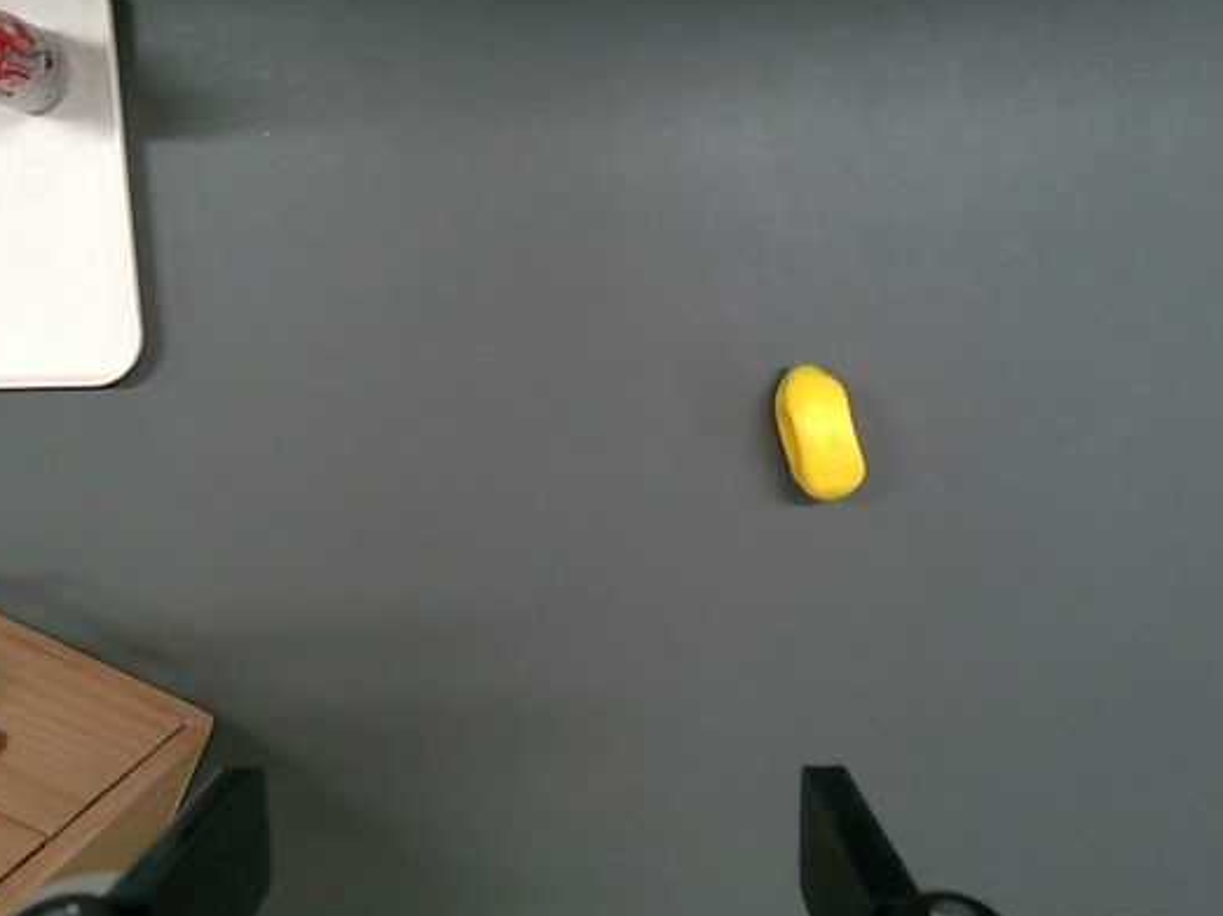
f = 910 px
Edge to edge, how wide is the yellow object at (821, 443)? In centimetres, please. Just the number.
4.3
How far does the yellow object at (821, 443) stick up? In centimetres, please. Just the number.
4.4
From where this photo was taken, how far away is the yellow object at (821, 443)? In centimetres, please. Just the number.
54.0
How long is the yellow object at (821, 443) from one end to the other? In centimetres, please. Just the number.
8.5
